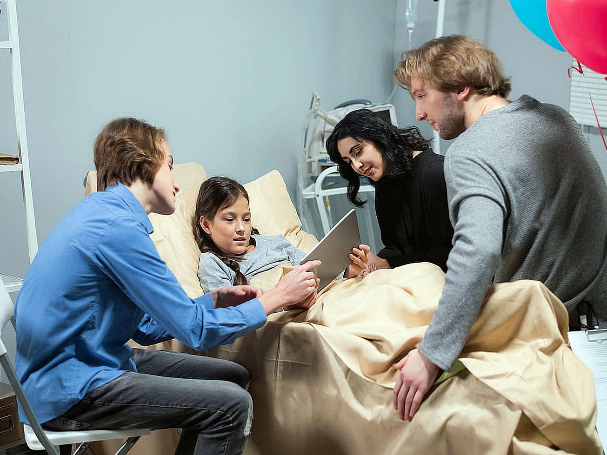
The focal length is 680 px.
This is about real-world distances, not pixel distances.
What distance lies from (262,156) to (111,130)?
162 cm

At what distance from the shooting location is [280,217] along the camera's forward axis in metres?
2.63

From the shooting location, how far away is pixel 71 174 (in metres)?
2.43

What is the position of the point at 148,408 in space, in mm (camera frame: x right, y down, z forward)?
(-330, 386, 1454)

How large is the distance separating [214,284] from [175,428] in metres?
0.60

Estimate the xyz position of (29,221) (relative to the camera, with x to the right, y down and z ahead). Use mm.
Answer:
(-831, -17, 2066)

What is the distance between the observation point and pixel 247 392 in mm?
1560

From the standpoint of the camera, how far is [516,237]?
1433 mm

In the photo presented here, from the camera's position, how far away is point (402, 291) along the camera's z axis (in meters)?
1.56

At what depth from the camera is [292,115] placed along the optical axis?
324 centimetres

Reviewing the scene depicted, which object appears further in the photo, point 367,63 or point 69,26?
point 367,63

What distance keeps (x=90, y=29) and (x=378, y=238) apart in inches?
70.0

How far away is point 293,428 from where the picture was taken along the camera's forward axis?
1.66 m

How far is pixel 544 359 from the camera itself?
1.34 metres

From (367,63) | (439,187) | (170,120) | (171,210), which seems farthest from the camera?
(367,63)

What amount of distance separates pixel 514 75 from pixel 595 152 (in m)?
0.54

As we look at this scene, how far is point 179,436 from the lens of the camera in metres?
1.82

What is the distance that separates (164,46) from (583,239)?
5.95ft

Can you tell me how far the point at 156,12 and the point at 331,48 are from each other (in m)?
1.01

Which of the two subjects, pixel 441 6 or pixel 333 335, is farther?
pixel 441 6

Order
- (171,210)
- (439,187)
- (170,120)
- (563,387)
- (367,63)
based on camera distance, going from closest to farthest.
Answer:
(563,387) → (171,210) → (439,187) → (170,120) → (367,63)

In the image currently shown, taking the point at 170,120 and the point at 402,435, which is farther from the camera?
the point at 170,120

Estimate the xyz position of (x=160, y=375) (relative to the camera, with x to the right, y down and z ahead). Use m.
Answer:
(-0.35, 0.37, 1.69)
